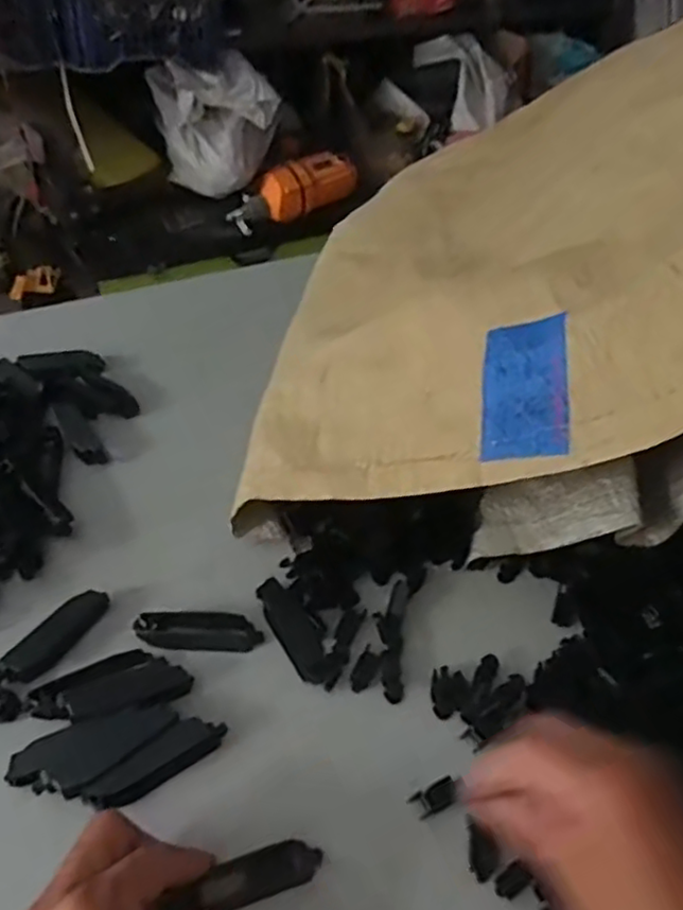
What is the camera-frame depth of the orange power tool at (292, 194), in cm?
173.2
